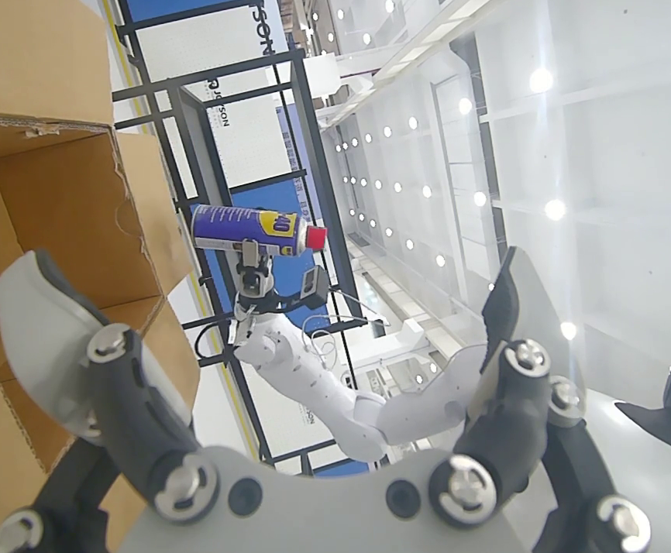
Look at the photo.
### Is the can @ <248, 231> or is the surface at <440, 121> the farther one from the camera?
(a) the surface at <440, 121>
(b) the can @ <248, 231>
a

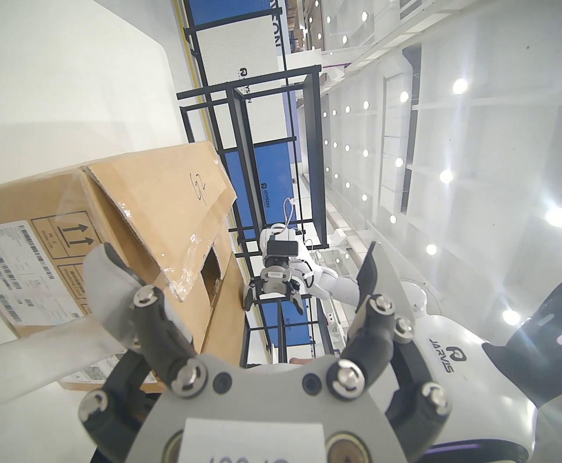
### Is the surface at <312, 86> or is the surface at <49, 133> the farther one from the camera?
(a) the surface at <312, 86>
(b) the surface at <49, 133>
a

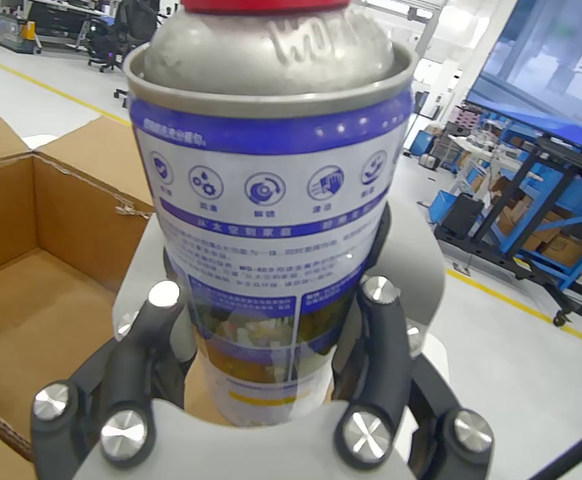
### Is the surface at <491, 262> or is the can @ <272, 176> the farther one from the camera?
(a) the can @ <272, 176>
(b) the surface at <491, 262>
b

